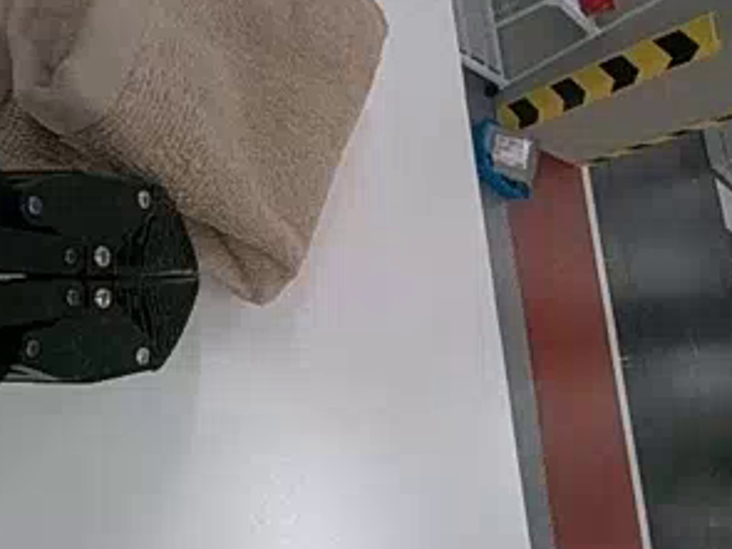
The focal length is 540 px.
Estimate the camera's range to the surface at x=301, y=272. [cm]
27.7 cm from the camera.
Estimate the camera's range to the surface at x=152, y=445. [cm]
20.9 cm from the camera.
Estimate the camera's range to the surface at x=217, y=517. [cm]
22.1 cm from the camera.
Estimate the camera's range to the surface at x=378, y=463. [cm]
29.0 cm from the camera.
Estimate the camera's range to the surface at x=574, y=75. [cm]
199.1 cm from the camera.
